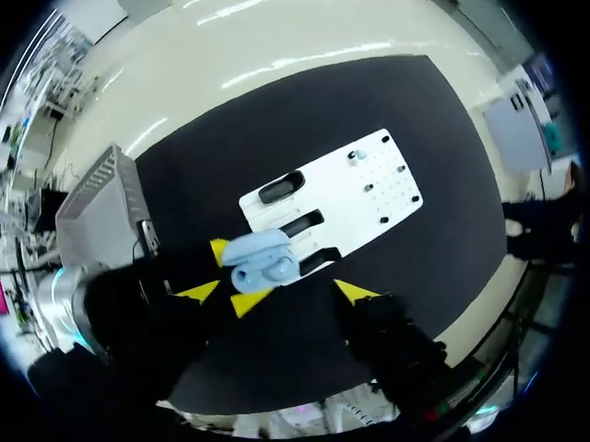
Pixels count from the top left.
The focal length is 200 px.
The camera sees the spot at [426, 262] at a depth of 30.0 cm.
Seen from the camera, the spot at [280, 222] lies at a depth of 29.9 cm.
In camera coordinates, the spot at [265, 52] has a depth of 32.3 cm.
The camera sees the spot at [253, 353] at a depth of 29.4 cm.
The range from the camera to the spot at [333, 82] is 31.7 cm.
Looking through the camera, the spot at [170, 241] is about 30.6 cm away.
